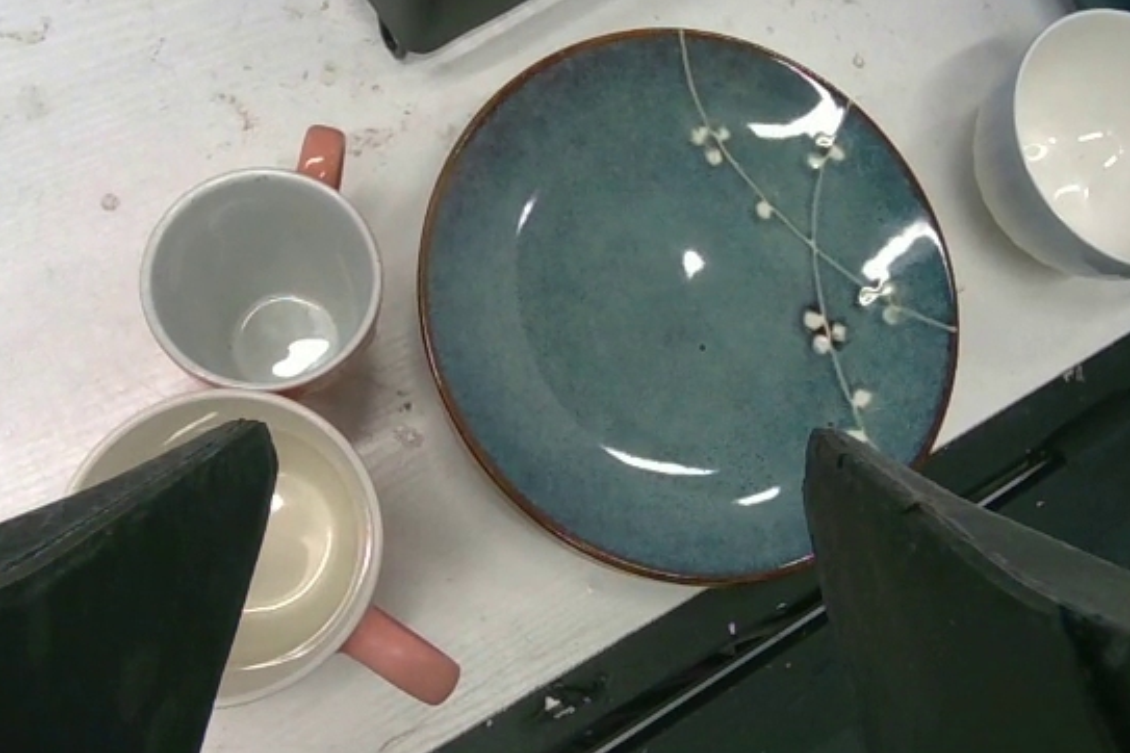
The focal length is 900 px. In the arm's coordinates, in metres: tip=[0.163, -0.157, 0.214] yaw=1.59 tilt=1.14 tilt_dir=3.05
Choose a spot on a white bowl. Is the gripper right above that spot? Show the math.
White bowl: at (1114, 171)
Where the gripper would land: (435, 510)
Offset right in the image ~ 0.307 m
Offset up in the image ~ 0.160 m
Image right, in the arm's axes = (cos(yaw), sin(yaw)) = (cos(1.59), sin(1.59)) = (-0.019, 1.000)
Image up, in the arm's axes = (-sin(yaw), cos(yaw)) = (-1.000, -0.019)
Move = offset right * image right + offset up * image up = 0.307 * (-0.019, 1.000) + 0.160 * (-1.000, -0.019) = (-0.166, 0.304) m
New position = tip + move = (0.163, -0.157) + (-0.166, 0.304) = (-0.003, 0.147) m
Distance to move = sqrt((-0.166)**2 + 0.304**2) = 0.346 m
Lined up (within 0.02 m)? 0.346 >= 0.02, so no
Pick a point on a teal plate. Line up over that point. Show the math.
Teal plate: at (691, 302)
Where the gripper would land: (435, 510)
Offset right in the image ~ 0.094 m
Offset up in the image ~ 0.080 m
Image right, in the arm's axes = (cos(yaw), sin(yaw)) = (cos(1.59), sin(1.59)) = (-0.019, 1.000)
Image up, in the arm's axes = (-sin(yaw), cos(yaw)) = (-1.000, -0.019)
Move = offset right * image right + offset up * image up = 0.094 * (-0.019, 1.000) + 0.080 * (-1.000, -0.019) = (-0.082, 0.092) m
New position = tip + move = (0.163, -0.157) + (-0.082, 0.092) = (0.081, -0.065) m
Distance to move = sqrt((-0.082)**2 + 0.092**2) = 0.123 m
Lined up to begin with (within 0.02 m)? 0.123 >= 0.02, so no
